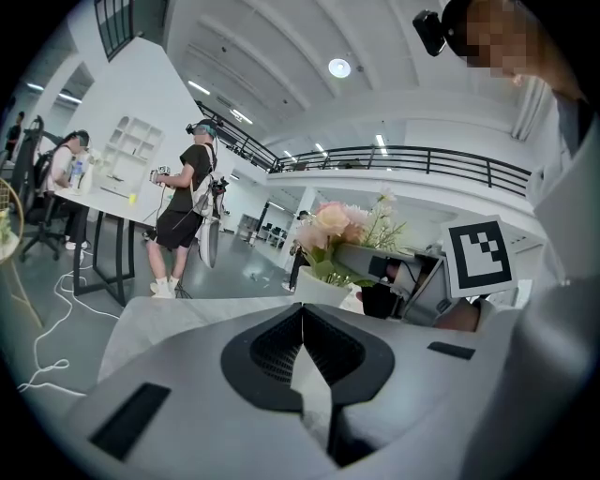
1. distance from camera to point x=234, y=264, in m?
Roughly 3.053 m.
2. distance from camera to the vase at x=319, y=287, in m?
Roughly 0.159 m.
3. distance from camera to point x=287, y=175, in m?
Roughly 4.489 m.
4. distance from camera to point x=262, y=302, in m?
Roughly 0.490 m.
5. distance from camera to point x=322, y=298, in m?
Roughly 0.161 m.
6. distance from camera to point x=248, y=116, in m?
Roughly 5.696 m.
